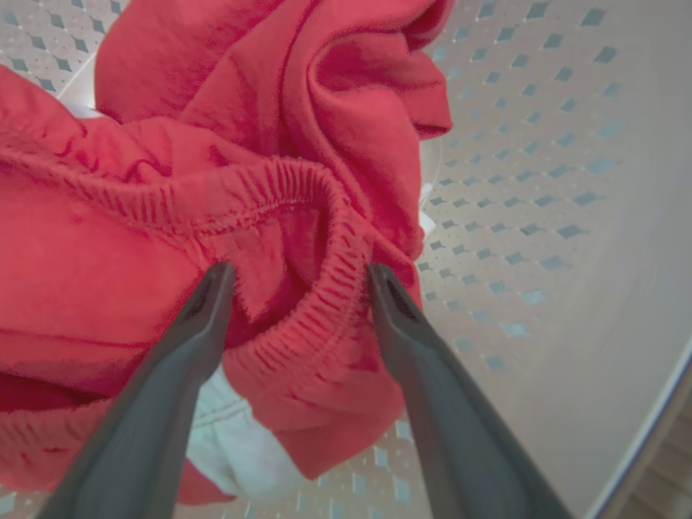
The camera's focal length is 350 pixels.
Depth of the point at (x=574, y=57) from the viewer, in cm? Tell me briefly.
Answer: The point at (x=574, y=57) appears at a camera distance of 12 centimetres.
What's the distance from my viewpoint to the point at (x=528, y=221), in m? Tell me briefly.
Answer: The distance from the camera to the point at (x=528, y=221) is 0.13 metres.
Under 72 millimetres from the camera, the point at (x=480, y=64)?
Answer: no
